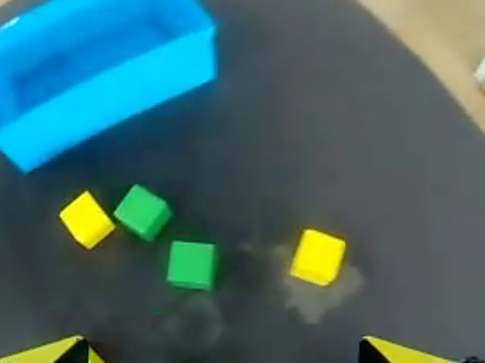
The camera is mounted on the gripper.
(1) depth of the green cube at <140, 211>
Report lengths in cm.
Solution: 28.1 centimeters.
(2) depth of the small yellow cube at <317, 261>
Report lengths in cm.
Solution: 26.0 centimeters.
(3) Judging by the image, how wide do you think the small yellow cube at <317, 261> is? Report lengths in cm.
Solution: 3.2 centimeters.
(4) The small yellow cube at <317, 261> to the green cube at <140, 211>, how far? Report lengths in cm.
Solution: 13.7 centimeters.
